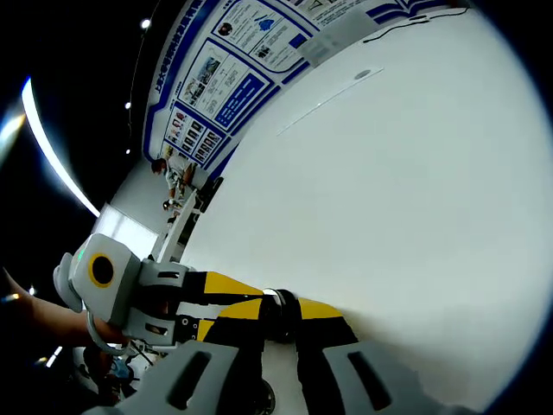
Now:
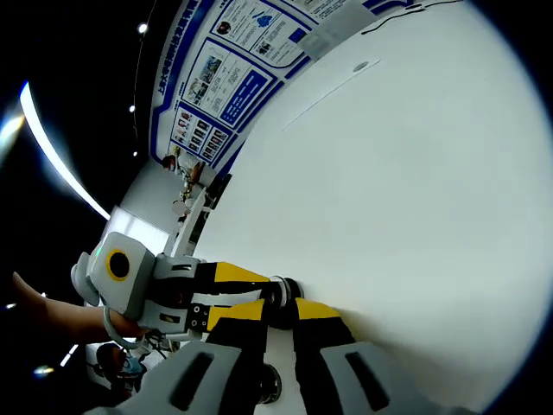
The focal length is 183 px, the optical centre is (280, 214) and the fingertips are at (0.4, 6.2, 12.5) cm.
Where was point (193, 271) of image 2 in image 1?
[180, 279]
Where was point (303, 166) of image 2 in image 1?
[299, 175]
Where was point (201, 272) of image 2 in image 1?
[190, 282]
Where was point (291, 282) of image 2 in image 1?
[285, 294]
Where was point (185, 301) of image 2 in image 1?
[172, 311]
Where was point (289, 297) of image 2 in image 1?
[284, 309]
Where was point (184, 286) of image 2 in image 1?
[171, 296]
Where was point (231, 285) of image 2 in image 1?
[221, 297]
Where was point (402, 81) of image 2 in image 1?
[404, 92]
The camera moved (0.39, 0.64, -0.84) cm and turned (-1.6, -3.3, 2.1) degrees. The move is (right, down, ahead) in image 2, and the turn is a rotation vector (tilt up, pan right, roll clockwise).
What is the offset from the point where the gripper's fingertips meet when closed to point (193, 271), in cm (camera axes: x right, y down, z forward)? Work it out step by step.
In image 1: (180, 279)
Lens distortion: too large to triangulate
Depth ≈ 14.6 cm
Right of the camera ≈ -7.8 cm
Down from the camera ≈ 5.1 cm
From the fingertips = (right, down, depth) - fingertips = (-7.8, 5.1, 14.6) - (0.4, 6.2, 12.5) = (-8.2, -1.1, 2.1) cm
Between the fingers? no
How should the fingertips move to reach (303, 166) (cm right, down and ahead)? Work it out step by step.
In image 1: (299, 175)
Lens distortion: small
With the camera's turn undone = (299, 175) rotated by (1.6, 3.3, -2.1) degrees = (308, 168)
Disparity in x = 308 - 303 = 5 px, too small to triangulate
Depth ≈ 24.0 cm
Right of the camera ≈ 3.2 cm
Down from the camera ≈ -6.4 cm
From the fingertips = (right, down, depth) - fingertips = (3.2, -6.4, 24.0) - (0.4, 6.2, 12.5) = (2.8, -12.6, 11.5) cm
Between the fingers? no
